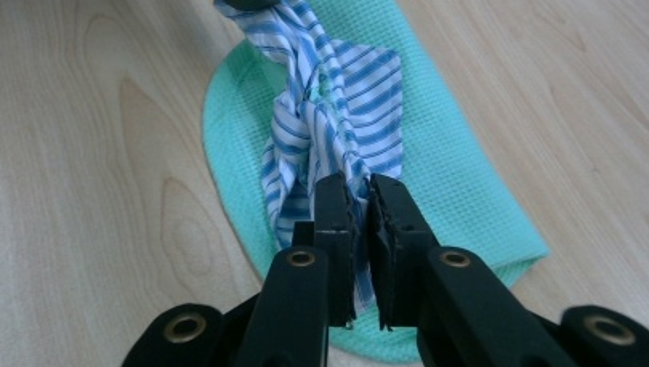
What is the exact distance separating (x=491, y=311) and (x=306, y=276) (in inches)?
1.22

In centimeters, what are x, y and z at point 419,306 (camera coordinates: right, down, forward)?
(2.0, 2.6, 7.4)

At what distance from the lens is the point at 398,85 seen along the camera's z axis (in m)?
0.158

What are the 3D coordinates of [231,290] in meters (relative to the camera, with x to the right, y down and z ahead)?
(-0.037, 0.043, 0.139)

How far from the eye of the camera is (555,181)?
190mm

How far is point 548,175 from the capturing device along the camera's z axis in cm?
19.1

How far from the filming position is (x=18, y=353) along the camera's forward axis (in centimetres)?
12.0

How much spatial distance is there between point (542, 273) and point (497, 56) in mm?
135

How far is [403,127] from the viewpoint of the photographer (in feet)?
0.519

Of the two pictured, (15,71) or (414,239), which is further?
(15,71)

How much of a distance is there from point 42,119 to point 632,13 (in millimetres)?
391

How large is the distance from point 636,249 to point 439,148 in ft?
0.419

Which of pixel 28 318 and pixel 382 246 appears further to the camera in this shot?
pixel 28 318

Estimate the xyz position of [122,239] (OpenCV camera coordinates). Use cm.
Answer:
(-8.1, 2.2, 13.9)

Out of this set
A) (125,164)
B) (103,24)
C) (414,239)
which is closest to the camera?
(414,239)

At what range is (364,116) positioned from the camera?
153 millimetres

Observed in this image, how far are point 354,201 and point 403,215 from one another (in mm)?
17

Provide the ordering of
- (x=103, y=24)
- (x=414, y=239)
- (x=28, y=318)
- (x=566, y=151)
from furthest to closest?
(x=566, y=151)
(x=103, y=24)
(x=28, y=318)
(x=414, y=239)

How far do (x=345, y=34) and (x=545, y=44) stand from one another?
0.156 metres

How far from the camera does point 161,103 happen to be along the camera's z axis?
164 mm

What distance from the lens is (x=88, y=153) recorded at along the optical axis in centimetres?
14.9

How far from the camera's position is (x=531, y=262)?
15.3cm
